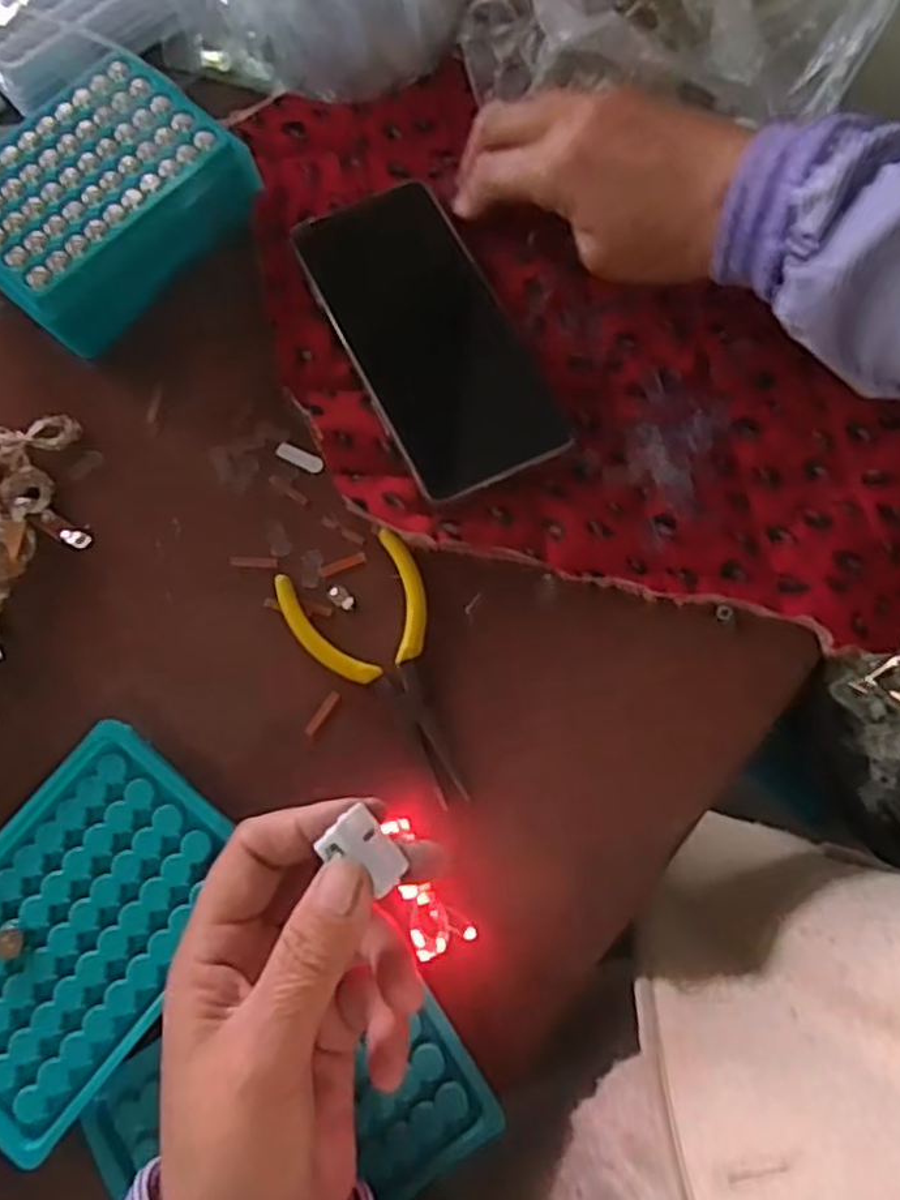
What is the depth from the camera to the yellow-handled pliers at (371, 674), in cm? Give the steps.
Edge pixels: (277, 574), (465, 800)
Real size across the line of sight ≈ 12.8 cm
Size in pixels = √((465 - 277)² + (800 - 574)²) = 294 px
Focal length ≈ 820 px
Distance from the camera = focal length · real size / size in pixels = 820 · 12.8 / 294 = 35.7 cm
